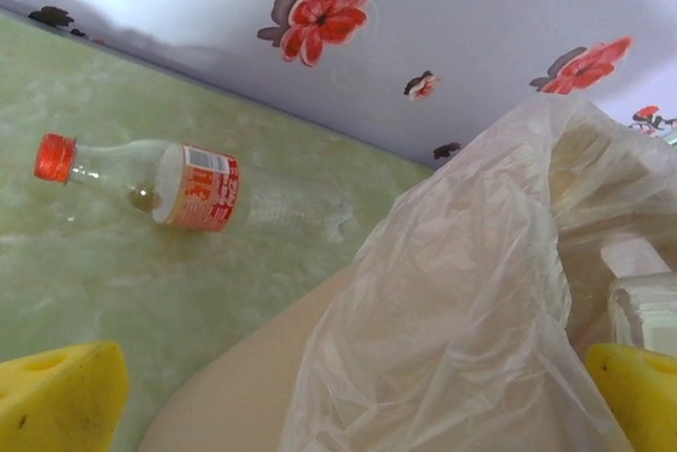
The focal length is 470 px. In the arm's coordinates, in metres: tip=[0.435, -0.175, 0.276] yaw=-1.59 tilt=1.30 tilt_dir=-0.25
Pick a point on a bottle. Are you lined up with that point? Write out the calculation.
Bottle: pixel (172, 183)
Spot straight below the gripper: below the image
Error right in the image ≈ -0.001 m
Error up in the image ≈ 0.179 m
Image right, in the arm's axes = (cos(yaw), sin(yaw)) = (cos(-1.59), sin(-1.59)) = (-0.019, -1.000)
Image up, in the arm's axes = (-sin(yaw), cos(yaw)) = (1.000, -0.019)
Move = error right * image right + error up * image up = -0.001 * (-0.019, -1.000) + 0.179 * (1.000, -0.019) = (0.179, -0.002) m
Goal = tip + move = (0.435, -0.175) + (0.179, -0.002) = (0.614, -0.177) m
Length of the move = sqrt(0.179^2 + (-0.002)^2) = 0.179 m
Lined up (within 0.02 m)? 0.179 >= 0.02, so no
